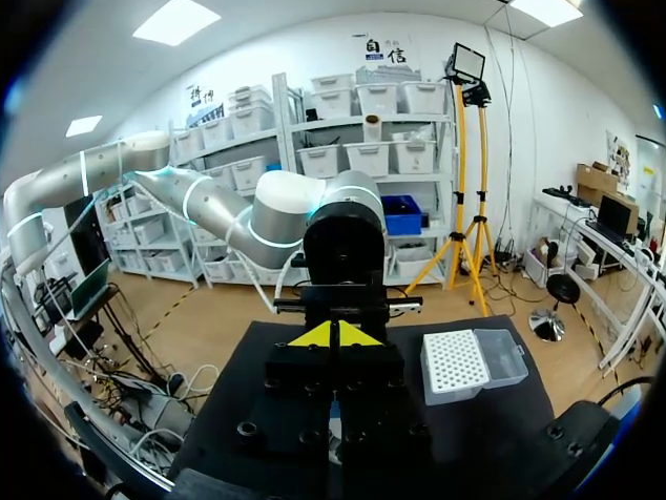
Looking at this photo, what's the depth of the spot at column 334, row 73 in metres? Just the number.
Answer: 1.54
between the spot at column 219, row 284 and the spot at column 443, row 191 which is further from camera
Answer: spot at column 219, row 284
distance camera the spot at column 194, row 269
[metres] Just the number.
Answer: 2.21
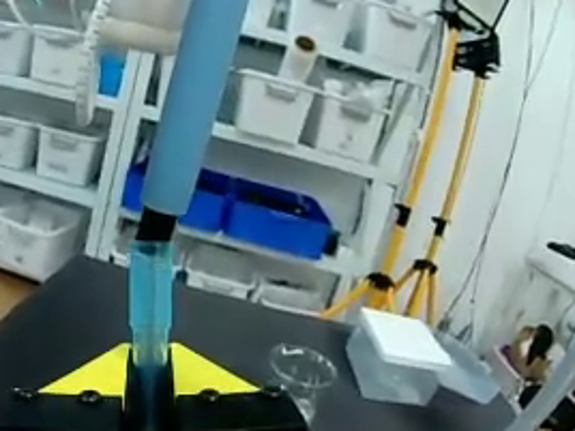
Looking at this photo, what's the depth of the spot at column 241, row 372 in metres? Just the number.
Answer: 0.49
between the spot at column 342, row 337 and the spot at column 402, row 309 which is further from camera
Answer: spot at column 402, row 309
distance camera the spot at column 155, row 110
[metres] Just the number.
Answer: 1.71
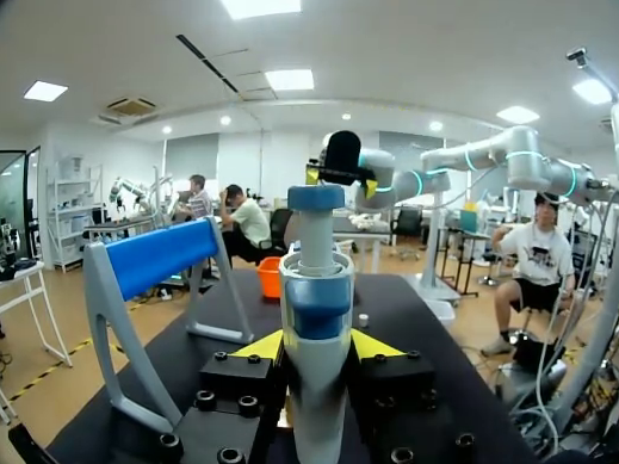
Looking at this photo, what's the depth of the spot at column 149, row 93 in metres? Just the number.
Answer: 2.75
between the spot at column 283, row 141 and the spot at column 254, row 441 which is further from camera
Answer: spot at column 283, row 141
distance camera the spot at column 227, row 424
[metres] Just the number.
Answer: 0.05
